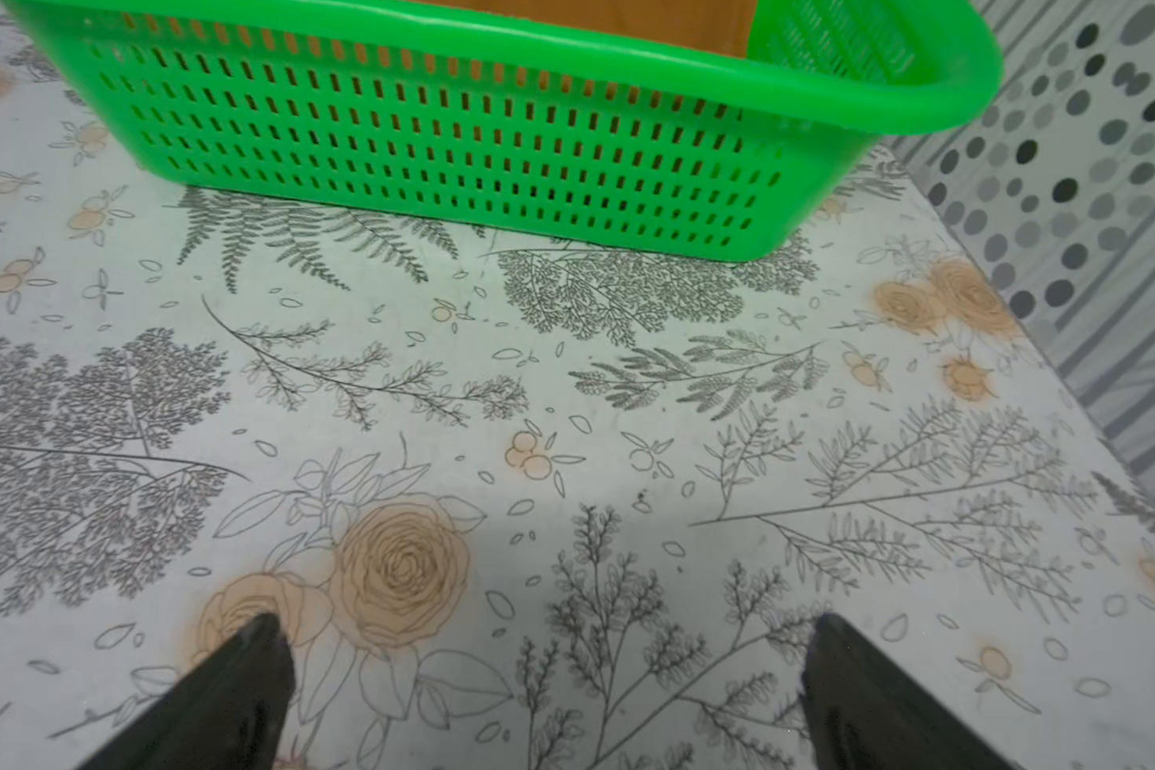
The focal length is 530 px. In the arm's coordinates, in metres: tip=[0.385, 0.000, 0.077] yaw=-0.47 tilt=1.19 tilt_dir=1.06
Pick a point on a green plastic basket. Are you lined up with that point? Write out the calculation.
Green plastic basket: pixel (335, 96)
Spot straight below the gripper: (522, 708)
Gap right in the picture ≈ -0.078 m
Gap up in the picture ≈ 0.156 m
Picture right, in the arm's axes = (cos(yaw), sin(yaw)) = (cos(-0.47), sin(-0.47)) = (0.892, -0.453)
Picture up, in the arm's axes = (-sin(yaw), cos(yaw)) = (0.453, 0.892)
Move = gap right × picture right + gap up × picture up = -0.078 × (0.892, -0.453) + 0.156 × (0.453, 0.892) = (0.001, 0.174) m
Goal = tip + move = (0.385, 0.000) + (0.001, 0.174) = (0.386, 0.174) m
Distance to move = √(0.001² + 0.174²) = 0.174 m
Lined up (within 0.02 m)? 0.174 ≥ 0.02, so no
